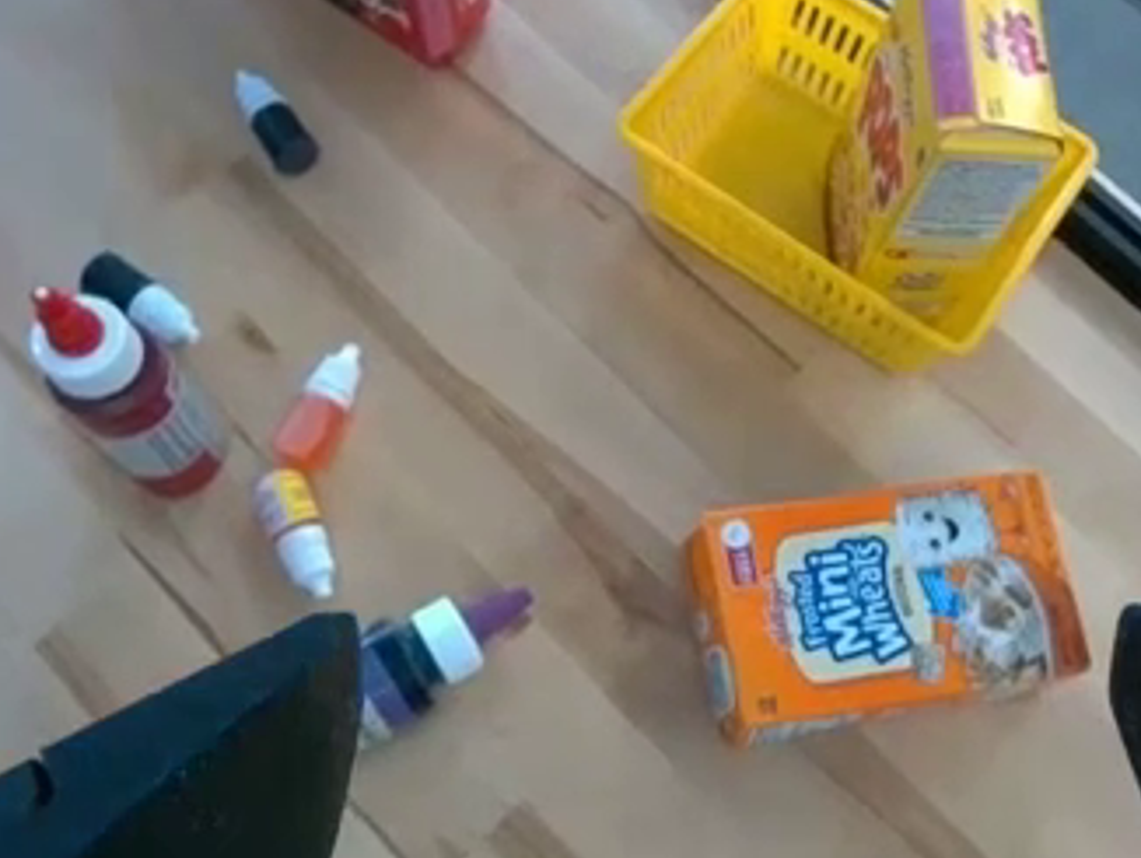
Please say whether the orange box at [894, 600] is too wide for gripper fingers that open to 4.5 in. (Y/N)

N.

Holding the camera still, in which sideways direction must the orange box at [894, 600] be moved to be centred in the image?

Left.

